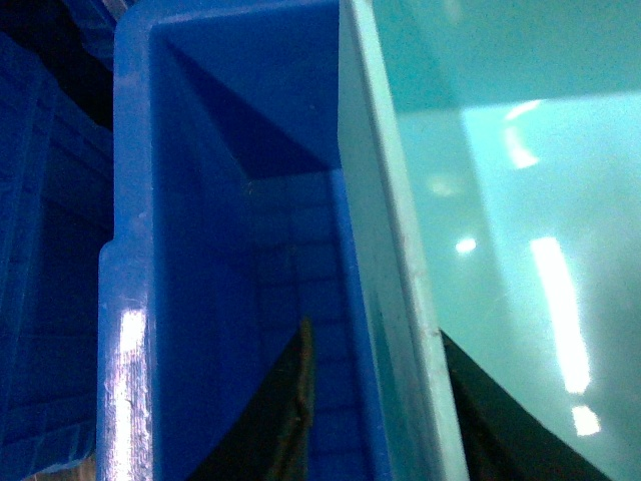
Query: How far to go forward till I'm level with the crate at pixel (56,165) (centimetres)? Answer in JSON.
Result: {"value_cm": 30.1}
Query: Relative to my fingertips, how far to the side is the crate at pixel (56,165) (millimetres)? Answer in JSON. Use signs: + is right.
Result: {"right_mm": -268}
